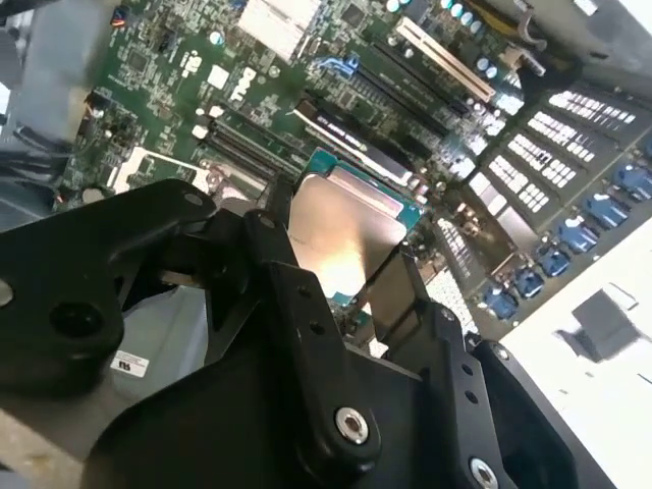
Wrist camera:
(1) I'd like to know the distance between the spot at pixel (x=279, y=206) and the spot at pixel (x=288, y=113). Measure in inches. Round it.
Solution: About 8 in, straight-line.
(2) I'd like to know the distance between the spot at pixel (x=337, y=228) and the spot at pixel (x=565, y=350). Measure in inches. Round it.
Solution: About 19 in, straight-line.
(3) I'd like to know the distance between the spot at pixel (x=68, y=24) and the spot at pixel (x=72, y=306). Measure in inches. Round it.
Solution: About 13 in, straight-line.
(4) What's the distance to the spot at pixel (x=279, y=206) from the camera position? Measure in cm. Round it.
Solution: Roughly 13 cm from the viewpoint.
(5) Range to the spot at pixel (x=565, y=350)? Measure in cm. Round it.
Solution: The camera is 49 cm from the spot at pixel (x=565, y=350).
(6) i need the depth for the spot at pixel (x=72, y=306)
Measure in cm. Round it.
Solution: Roughly 6 cm from the viewpoint.
